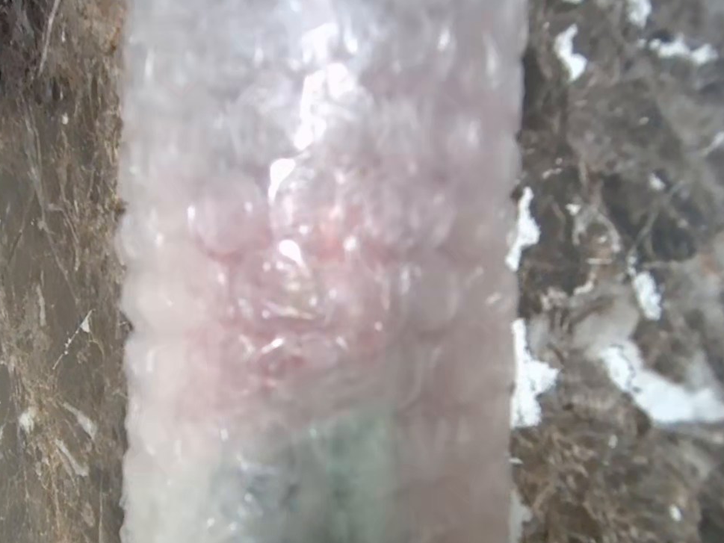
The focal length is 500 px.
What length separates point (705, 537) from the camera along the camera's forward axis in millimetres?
85

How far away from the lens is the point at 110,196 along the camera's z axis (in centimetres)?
17.3

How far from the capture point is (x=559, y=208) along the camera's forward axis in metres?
0.101

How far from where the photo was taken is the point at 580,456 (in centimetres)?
9.5

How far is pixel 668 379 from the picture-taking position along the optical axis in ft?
0.296

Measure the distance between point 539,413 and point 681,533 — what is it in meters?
0.029

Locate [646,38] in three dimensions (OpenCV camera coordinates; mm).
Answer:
(49, -37, 97)

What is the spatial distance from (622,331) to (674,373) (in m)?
0.010

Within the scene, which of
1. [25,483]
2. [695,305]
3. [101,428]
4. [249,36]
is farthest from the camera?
[25,483]

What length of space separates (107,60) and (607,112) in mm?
159

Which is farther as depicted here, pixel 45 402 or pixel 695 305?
pixel 45 402

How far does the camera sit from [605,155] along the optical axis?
0.099m

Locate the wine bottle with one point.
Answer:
(308,294)

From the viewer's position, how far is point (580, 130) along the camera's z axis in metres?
0.101

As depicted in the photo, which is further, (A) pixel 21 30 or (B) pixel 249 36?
(A) pixel 21 30

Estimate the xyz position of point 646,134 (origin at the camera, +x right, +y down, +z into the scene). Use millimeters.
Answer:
(49, -22, 96)

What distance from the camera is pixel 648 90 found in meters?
0.096

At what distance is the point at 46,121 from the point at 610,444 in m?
0.215
